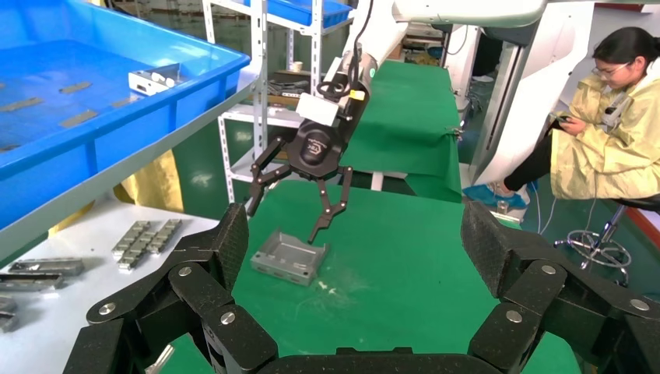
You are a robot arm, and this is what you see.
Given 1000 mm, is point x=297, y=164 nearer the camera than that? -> Yep.
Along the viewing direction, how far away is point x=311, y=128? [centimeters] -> 41.4
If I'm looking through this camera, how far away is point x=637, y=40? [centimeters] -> 133.7
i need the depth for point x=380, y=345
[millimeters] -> 461
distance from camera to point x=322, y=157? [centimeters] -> 41.9
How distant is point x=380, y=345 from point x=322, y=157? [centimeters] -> 26.8
